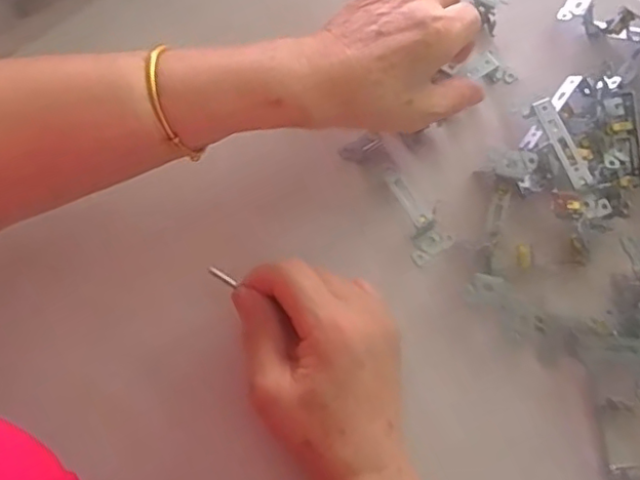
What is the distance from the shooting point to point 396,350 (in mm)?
369

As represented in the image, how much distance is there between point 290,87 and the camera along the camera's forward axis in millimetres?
348

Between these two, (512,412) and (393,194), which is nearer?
(512,412)

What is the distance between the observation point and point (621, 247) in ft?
1.341

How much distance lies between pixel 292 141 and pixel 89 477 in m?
0.255

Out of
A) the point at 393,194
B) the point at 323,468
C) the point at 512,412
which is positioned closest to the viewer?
the point at 323,468

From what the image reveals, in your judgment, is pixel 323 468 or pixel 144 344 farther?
pixel 144 344

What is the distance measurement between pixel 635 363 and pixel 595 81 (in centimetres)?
19.6

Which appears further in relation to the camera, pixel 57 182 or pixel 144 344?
pixel 144 344

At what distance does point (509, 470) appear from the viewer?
0.382 meters

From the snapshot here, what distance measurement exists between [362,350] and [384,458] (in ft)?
0.199

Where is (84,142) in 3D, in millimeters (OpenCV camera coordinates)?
(-125, -54, 350)

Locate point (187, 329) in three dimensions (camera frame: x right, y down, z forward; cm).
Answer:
(-8.9, 6.1, 44.2)

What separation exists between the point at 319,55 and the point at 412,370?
21.1 cm

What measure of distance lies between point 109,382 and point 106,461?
1.92 inches

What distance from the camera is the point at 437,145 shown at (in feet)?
1.463

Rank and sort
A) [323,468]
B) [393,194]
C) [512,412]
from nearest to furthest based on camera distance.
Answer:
[323,468]
[512,412]
[393,194]

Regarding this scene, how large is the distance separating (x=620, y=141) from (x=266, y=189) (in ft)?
0.840

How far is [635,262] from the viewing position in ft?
1.327

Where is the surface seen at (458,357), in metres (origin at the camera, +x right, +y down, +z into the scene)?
(0.094, 0.078, 0.403)

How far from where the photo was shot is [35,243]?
44.2 cm

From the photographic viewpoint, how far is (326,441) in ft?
1.083

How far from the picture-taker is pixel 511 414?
38.8 centimetres
